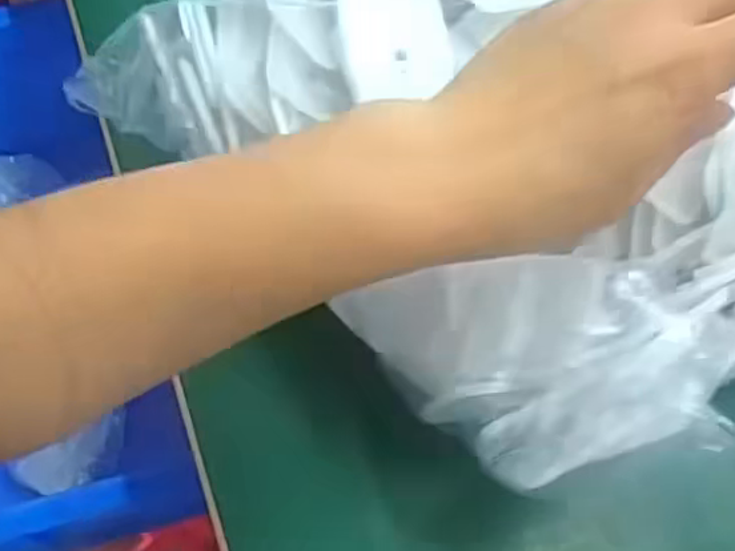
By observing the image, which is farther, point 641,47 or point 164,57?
point 164,57

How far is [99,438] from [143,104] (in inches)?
13.08

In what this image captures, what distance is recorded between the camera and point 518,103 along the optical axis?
0.765 feet

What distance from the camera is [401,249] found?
0.23 metres

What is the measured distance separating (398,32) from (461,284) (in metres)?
0.11

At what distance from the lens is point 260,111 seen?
0.33 metres

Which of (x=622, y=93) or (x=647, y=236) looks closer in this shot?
(x=622, y=93)

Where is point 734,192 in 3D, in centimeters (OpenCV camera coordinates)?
(15.2, -3.2, 34.9)

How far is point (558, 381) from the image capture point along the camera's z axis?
11.50 inches

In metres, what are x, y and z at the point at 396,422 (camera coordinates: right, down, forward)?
(0.012, 0.066, 0.349)

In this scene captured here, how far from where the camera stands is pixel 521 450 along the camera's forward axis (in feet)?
0.94

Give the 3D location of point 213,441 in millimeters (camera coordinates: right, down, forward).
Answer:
(-70, 76, 353)

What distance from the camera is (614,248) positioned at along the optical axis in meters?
0.37

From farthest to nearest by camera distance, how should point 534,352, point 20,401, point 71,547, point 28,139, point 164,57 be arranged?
point 28,139
point 71,547
point 164,57
point 534,352
point 20,401

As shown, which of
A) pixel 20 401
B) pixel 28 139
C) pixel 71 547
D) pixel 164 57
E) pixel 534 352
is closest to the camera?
pixel 20 401

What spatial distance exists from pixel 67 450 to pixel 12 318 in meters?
0.39

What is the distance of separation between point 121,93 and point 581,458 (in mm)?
239

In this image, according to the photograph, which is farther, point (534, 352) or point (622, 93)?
point (534, 352)

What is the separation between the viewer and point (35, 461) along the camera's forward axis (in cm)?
56.7

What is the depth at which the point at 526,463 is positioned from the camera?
286mm

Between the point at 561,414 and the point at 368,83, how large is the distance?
15.1 centimetres

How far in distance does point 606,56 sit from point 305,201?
94mm

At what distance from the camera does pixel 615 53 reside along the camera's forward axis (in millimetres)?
237
